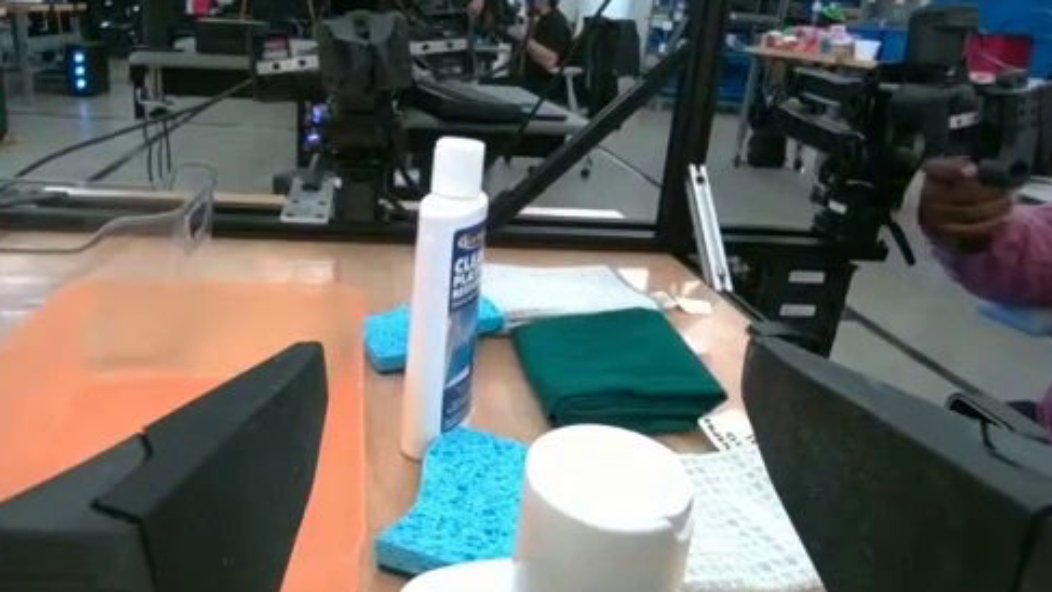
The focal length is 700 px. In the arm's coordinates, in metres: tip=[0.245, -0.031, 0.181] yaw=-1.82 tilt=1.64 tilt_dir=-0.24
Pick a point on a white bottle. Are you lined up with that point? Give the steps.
White bottle: at (601, 495)
Where the gripper would land, going straight down: (521, 450)
Gap right in the picture: about 0.012 m
Gap up in the picture: about -0.009 m
Picture right, in the arm's axes = (cos(yaw), sin(yaw)) = (cos(-1.82), sin(-1.82)) = (-0.247, -0.969)
Picture up, in the arm's axes = (-sin(yaw), cos(yaw)) = (0.969, -0.247)
Move = gap right * picture right + gap up * picture up = 0.012 * (-0.247, -0.969) + (-0.009) * (0.969, -0.247) = (-0.012, -0.009) m
Goal = tip + move = (0.245, -0.031) + (-0.012, -0.009) = (0.233, -0.040) m
Length of the move = sqrt((-0.012)^2 + (-0.009)^2) = 0.015 m
Lined up (within 0.02 m)? 0.015 < 0.02, so yes
